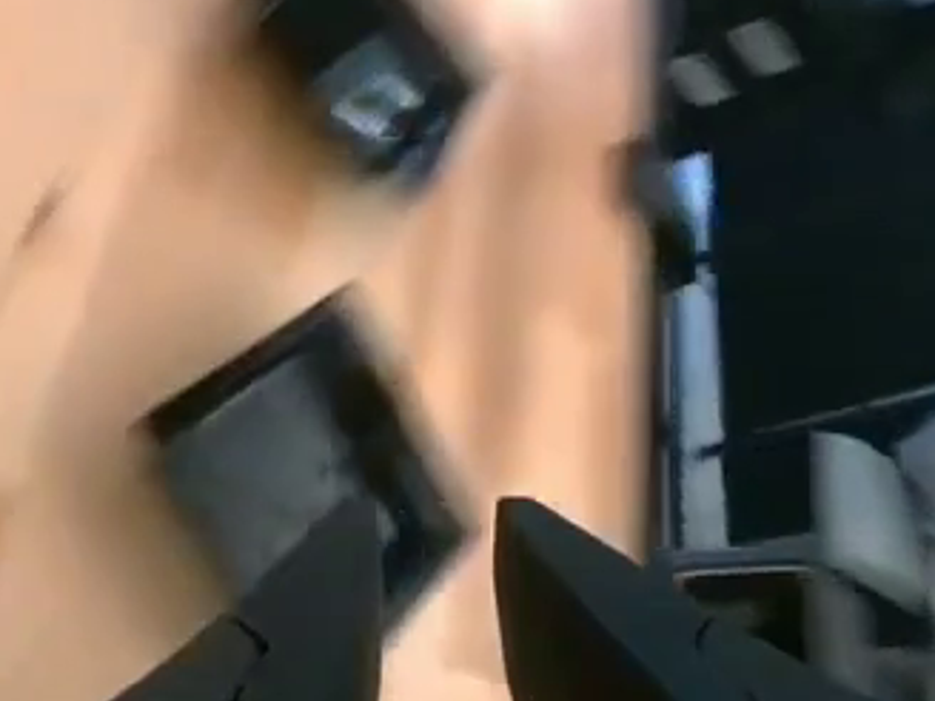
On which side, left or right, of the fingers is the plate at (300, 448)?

Left

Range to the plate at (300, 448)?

18.5 centimetres

